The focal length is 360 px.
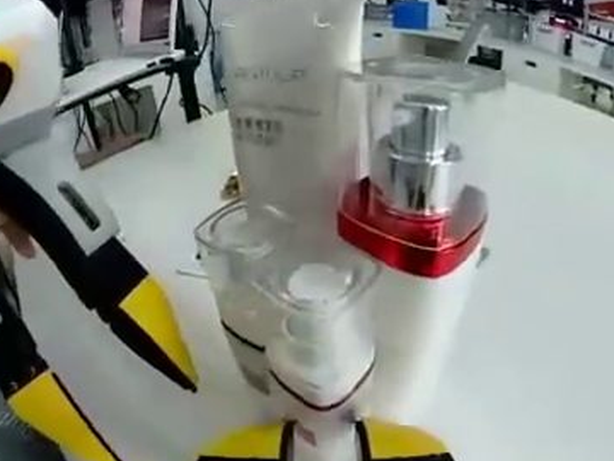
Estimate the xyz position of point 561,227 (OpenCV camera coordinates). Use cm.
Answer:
(25.0, -0.8, 29.1)

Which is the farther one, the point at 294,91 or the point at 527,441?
the point at 527,441

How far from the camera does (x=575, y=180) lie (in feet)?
1.223

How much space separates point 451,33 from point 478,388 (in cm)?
284.8

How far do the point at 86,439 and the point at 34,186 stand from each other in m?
0.097

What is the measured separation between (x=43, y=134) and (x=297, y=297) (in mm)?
127

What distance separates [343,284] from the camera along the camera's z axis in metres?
0.093

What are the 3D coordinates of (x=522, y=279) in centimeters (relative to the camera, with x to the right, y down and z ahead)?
(16.6, 3.5, 24.1)

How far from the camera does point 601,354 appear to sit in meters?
0.174

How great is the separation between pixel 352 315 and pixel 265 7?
0.095 m

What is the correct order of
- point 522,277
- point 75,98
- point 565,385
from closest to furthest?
point 565,385 → point 522,277 → point 75,98

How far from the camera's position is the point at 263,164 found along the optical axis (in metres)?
0.122

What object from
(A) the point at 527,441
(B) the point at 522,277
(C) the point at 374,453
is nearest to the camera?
(C) the point at 374,453

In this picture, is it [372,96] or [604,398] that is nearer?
[372,96]

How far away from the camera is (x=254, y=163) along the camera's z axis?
12.5 cm

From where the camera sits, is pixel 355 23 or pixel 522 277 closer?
pixel 355 23

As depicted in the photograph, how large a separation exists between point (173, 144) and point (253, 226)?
0.477 metres

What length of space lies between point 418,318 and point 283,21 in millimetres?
95

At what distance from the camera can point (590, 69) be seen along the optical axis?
1696 millimetres

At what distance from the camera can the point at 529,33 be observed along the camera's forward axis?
212.8cm

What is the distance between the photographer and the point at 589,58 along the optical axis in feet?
5.924

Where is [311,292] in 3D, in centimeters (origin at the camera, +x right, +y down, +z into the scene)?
(0.1, 1.6, 9.1)

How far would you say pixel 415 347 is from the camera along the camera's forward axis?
105 mm
